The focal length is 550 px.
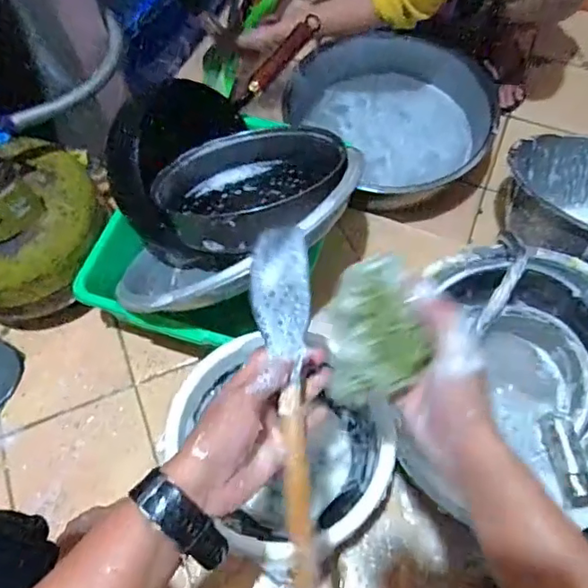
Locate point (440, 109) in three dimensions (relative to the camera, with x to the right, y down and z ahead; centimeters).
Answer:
(28.9, -36.4, 108.5)

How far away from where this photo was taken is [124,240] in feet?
2.686

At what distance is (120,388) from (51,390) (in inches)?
4.03

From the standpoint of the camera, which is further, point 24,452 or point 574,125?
point 574,125

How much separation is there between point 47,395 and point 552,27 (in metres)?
1.111

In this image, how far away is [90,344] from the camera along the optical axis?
837 mm

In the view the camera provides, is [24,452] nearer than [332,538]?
No

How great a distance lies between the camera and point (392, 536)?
0.698 m

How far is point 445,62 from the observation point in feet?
3.614

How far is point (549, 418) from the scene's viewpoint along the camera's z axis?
670 millimetres

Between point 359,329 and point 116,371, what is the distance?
542 millimetres

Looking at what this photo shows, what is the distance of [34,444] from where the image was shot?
773 mm

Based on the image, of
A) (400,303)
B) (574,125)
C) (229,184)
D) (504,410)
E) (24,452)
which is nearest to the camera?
(400,303)

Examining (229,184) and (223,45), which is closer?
(229,184)

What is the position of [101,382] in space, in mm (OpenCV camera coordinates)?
(-284, 130, 811)

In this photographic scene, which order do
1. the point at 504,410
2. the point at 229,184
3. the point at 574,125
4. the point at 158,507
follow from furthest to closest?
the point at 574,125, the point at 229,184, the point at 504,410, the point at 158,507

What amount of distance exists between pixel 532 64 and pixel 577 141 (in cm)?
23.2

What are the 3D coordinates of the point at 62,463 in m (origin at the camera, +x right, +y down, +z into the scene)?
(-0.320, 0.235, 0.759)

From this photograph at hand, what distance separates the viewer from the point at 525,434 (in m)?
0.681

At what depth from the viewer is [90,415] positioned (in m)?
0.787

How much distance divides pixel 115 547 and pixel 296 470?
0.442 feet

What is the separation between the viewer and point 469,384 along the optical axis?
343 millimetres

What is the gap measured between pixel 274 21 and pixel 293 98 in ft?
0.491
